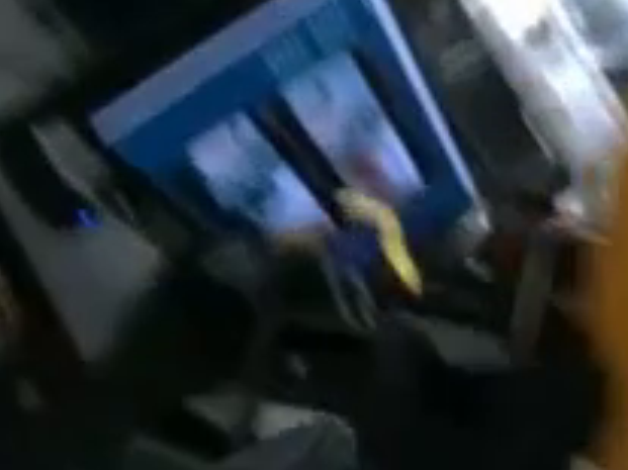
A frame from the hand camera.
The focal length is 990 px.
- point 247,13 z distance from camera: 1.3 meters
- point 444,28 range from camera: 4.9 meters
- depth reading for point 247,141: 1.4 meters
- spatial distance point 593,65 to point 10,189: 3.5 meters
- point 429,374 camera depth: 0.2 meters
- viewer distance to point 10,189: 1.3 meters
